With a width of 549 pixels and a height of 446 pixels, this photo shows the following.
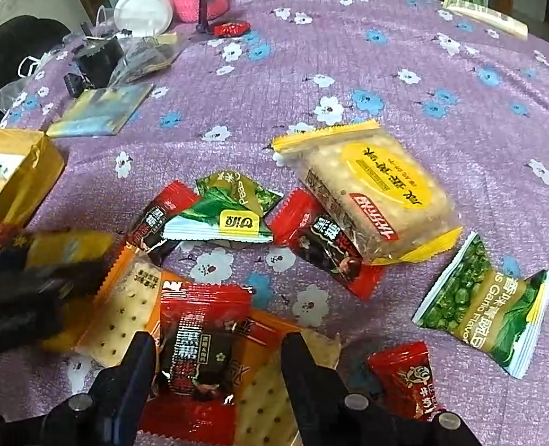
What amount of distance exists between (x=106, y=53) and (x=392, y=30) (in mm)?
326

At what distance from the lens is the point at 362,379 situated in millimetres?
131

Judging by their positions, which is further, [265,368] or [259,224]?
[259,224]

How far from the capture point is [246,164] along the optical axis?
21.1 cm

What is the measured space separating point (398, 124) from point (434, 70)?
0.393 feet

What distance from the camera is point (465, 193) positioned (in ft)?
0.600

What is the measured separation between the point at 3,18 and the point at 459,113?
1.696 meters

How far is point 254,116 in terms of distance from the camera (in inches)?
9.44

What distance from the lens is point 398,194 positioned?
0.519 ft

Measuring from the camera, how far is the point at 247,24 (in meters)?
0.355

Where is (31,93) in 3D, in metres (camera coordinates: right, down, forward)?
(-0.316, -0.189, 0.327)

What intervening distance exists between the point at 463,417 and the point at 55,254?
228 millimetres

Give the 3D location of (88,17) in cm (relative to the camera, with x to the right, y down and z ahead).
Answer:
(-91.1, -113.8, 127.7)

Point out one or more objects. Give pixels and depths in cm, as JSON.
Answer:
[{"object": "orange cracker packet", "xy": [264, 405], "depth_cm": 11.2}, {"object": "white lid", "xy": [145, 10], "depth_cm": 35.6}, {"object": "green pea pack", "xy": [487, 298], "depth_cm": 12.0}, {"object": "yellow rice-cake pack", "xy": [375, 192], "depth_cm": 15.7}, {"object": "red candy packet", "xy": [200, 357], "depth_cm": 10.9}, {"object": "blue booklet", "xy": [102, 107], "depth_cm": 28.9}]

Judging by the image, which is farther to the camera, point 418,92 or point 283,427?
point 418,92

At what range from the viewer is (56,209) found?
0.717 ft

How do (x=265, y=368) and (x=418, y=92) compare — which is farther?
(x=418, y=92)

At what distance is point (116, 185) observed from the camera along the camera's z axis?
223mm
